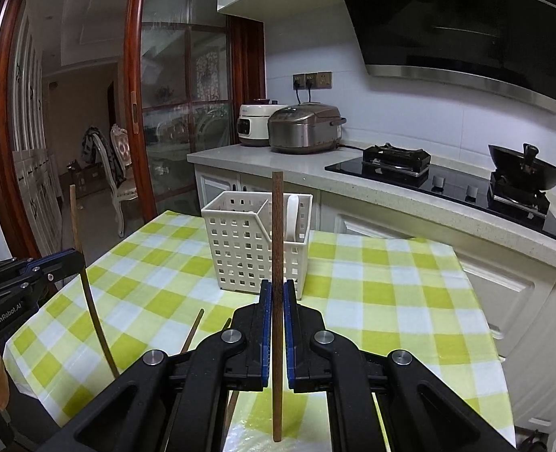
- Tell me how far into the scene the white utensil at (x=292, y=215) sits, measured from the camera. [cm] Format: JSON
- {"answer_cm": 38.0}
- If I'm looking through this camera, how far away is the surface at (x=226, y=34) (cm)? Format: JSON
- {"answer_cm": 123.1}
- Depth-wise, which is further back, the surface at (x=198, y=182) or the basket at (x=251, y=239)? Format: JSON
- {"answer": "surface at (x=198, y=182)"}
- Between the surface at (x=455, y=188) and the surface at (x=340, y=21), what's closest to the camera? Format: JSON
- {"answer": "surface at (x=455, y=188)"}
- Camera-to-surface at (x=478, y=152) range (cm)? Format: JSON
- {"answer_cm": 76.6}
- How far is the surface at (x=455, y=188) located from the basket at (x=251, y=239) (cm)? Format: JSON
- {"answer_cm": 61.2}
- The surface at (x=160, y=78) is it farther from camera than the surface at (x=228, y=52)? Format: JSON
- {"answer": false}
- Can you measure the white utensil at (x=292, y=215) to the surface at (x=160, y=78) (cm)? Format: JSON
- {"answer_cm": 122.7}
